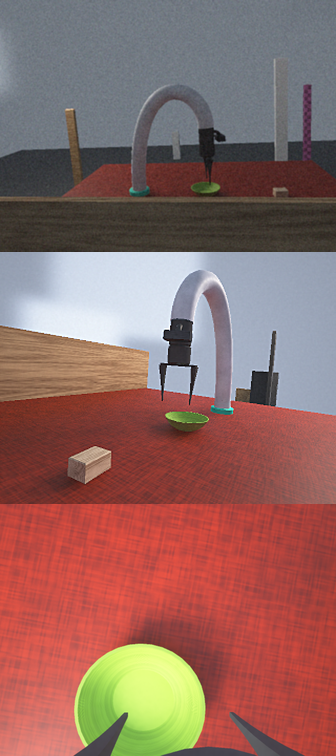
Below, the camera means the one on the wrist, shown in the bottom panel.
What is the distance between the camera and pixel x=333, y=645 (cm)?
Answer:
About 23.6 centimetres
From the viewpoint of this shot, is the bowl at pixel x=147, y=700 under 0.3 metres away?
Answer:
Yes
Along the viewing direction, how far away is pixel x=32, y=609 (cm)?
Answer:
About 23.2 centimetres
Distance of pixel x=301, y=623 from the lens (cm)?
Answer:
About 23.7 centimetres
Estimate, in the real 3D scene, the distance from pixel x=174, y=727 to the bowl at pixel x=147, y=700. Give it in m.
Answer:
About 0.039 metres
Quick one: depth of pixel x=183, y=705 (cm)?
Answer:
About 22.0 centimetres
